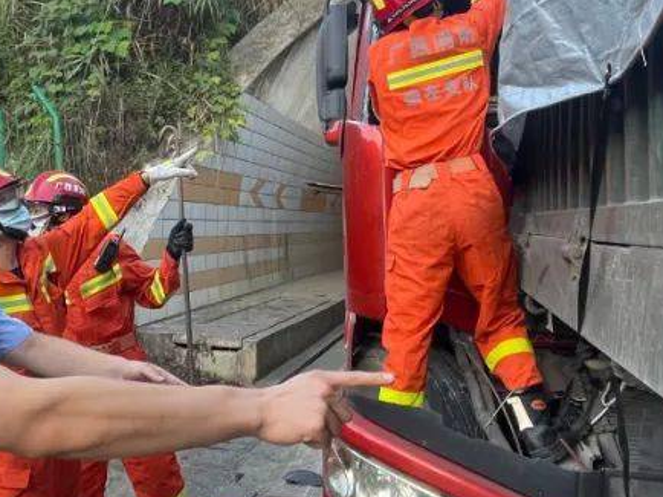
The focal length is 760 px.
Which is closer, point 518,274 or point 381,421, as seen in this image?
point 381,421

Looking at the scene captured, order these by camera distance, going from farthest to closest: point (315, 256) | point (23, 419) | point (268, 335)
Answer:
point (315, 256) → point (268, 335) → point (23, 419)

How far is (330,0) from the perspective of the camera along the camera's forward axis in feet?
12.0

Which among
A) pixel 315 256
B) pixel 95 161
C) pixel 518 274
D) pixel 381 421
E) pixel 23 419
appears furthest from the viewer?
pixel 315 256

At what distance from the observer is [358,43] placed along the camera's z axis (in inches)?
144

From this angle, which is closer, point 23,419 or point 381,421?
point 23,419

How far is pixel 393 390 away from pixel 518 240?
75 centimetres

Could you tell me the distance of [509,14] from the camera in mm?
2134

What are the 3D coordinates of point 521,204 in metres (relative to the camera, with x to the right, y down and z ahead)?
(0.70, -0.18, 3.10)

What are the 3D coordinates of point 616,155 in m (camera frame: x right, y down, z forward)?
(0.63, -0.22, 1.89)

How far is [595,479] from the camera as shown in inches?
69.5

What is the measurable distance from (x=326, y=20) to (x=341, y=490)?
87.6 inches

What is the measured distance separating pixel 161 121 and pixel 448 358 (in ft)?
16.8

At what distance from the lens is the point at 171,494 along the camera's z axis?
10.6 feet

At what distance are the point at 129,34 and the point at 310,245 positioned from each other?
4.33m

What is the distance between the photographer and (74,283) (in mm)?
3404

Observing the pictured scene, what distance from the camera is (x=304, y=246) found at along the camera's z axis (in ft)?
34.5

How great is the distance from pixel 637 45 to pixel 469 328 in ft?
6.52

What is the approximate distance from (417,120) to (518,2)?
1.01m

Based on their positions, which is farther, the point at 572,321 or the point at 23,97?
the point at 23,97

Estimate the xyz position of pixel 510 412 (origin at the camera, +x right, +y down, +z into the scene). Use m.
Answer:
(0.53, 0.50, 2.50)

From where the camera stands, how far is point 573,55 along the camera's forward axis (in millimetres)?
1708

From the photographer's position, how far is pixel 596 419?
7.52 feet
